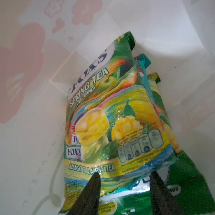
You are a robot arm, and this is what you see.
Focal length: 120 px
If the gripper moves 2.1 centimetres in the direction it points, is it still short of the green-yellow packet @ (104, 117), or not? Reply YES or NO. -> YES
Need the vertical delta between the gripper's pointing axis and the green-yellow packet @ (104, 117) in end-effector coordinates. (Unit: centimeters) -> up 2.2 centimetres
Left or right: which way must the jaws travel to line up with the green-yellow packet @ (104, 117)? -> left
